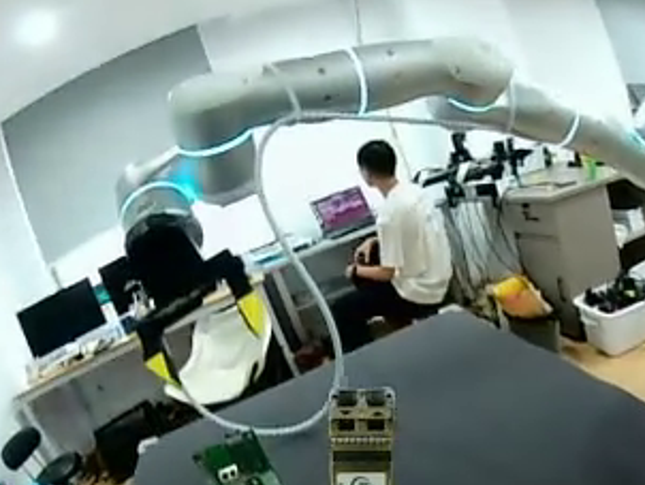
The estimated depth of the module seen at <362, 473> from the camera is 0.10 meters.
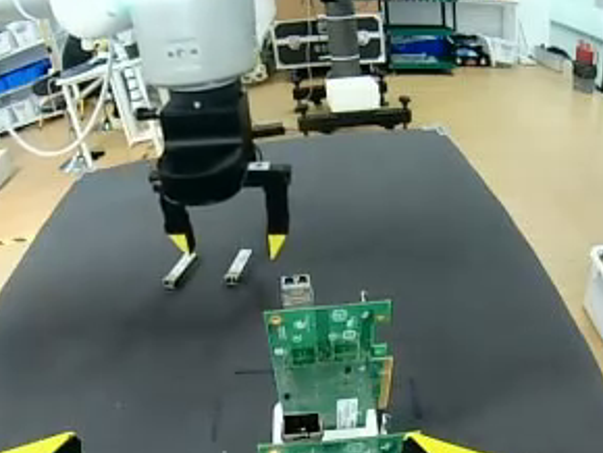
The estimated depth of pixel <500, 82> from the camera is 3.14 meters.
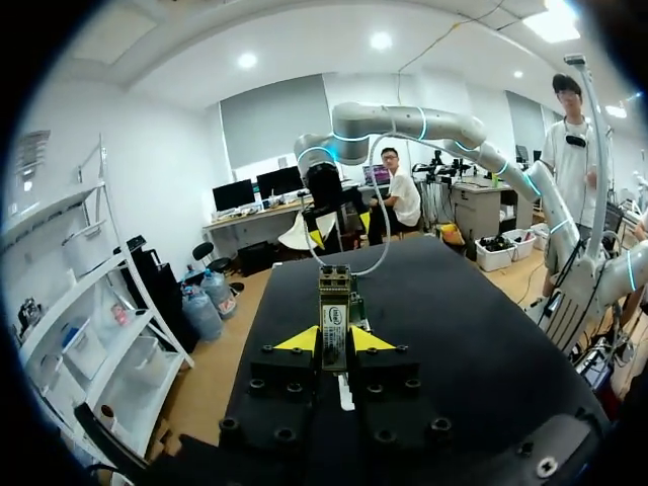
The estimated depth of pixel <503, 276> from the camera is 1.51 meters.
